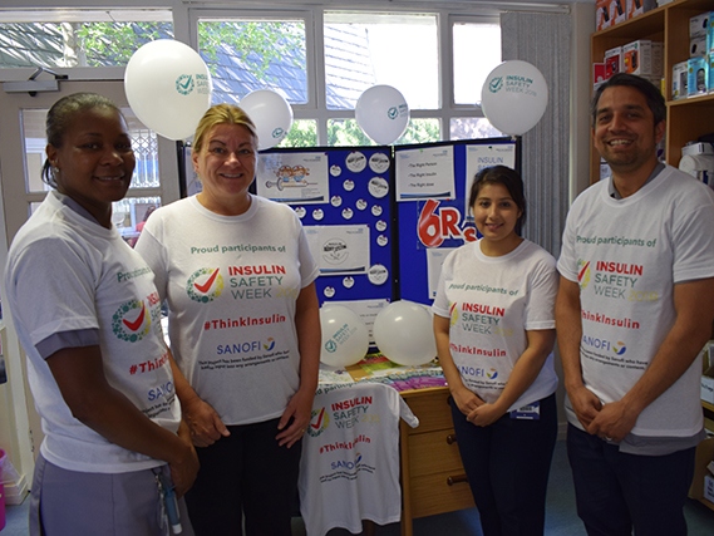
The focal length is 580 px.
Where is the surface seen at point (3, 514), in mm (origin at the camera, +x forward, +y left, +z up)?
(2793, 1680, -1169)

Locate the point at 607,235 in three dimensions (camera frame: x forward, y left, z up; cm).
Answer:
(161, -70, 9)

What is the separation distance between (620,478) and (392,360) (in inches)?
48.6

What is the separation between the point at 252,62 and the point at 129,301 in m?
2.28

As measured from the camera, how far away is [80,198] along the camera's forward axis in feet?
4.27

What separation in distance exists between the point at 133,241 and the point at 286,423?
188cm

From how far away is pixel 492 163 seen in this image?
9.08 feet

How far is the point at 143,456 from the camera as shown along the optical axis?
1.32 meters

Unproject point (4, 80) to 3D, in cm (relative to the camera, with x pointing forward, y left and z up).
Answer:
(300, 180, 95)

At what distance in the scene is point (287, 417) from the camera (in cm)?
175

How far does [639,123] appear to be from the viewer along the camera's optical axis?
5.04ft

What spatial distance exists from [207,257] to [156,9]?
79.9 inches

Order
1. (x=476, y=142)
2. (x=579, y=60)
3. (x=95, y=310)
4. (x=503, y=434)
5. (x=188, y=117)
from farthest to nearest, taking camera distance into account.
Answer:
(x=579, y=60), (x=476, y=142), (x=188, y=117), (x=503, y=434), (x=95, y=310)

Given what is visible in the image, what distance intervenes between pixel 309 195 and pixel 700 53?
193cm

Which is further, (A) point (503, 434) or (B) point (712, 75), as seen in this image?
(B) point (712, 75)

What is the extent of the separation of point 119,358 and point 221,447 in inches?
20.6

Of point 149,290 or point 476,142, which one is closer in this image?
point 149,290

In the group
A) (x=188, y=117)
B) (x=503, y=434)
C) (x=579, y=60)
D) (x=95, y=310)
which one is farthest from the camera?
(x=579, y=60)

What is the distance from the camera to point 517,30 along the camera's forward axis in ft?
10.6

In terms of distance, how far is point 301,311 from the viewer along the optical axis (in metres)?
1.88

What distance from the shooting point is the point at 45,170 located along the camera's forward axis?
134cm

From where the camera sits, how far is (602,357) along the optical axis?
1.62 metres
